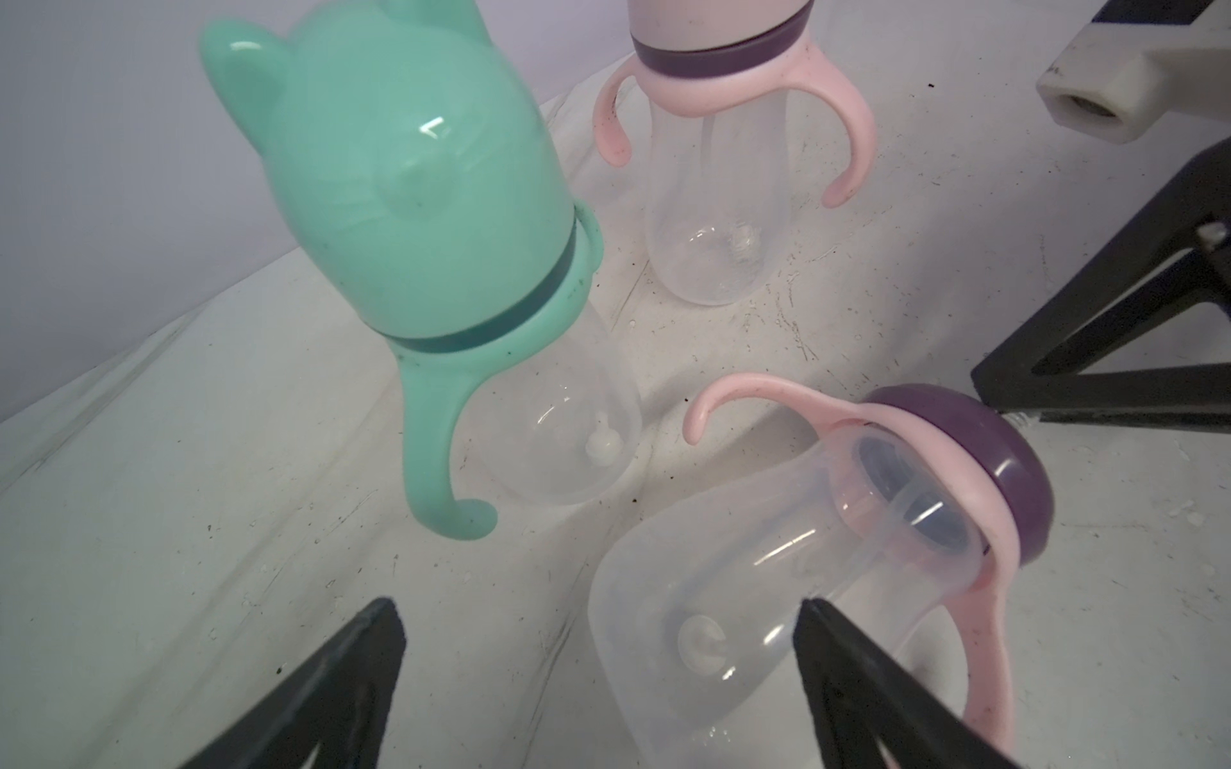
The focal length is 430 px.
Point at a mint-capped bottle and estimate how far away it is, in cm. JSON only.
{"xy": [412, 199], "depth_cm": 8.4}
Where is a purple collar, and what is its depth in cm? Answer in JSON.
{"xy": [1003, 459], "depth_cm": 12.7}
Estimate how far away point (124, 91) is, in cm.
30.4
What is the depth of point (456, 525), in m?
0.134
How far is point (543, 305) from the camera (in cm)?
11.5
